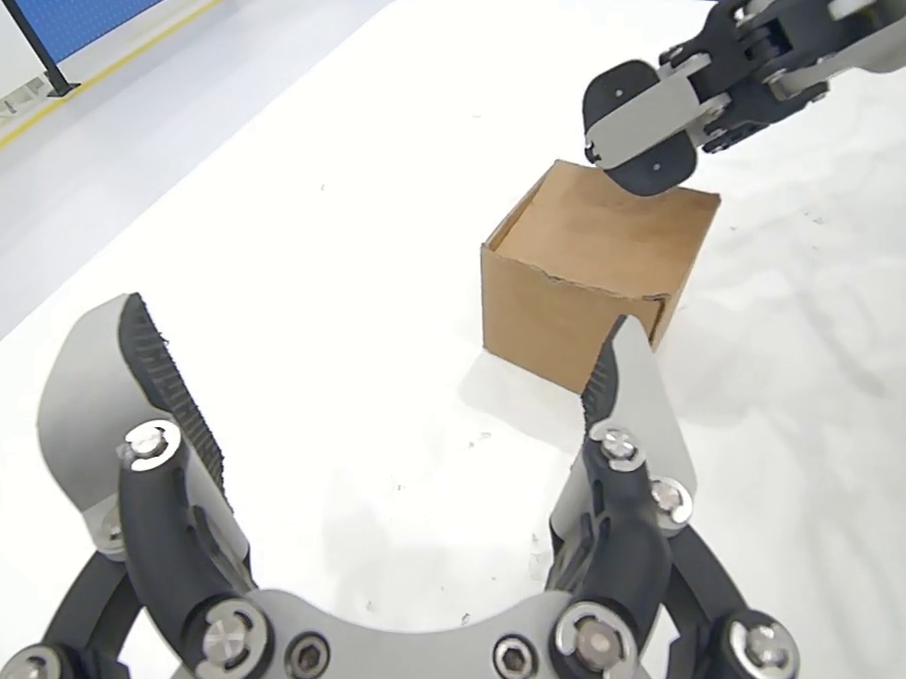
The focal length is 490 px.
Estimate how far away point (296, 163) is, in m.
0.444
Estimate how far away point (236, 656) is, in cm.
5.8
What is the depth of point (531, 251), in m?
0.231
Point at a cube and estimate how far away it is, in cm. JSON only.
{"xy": [597, 273], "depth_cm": 21.6}
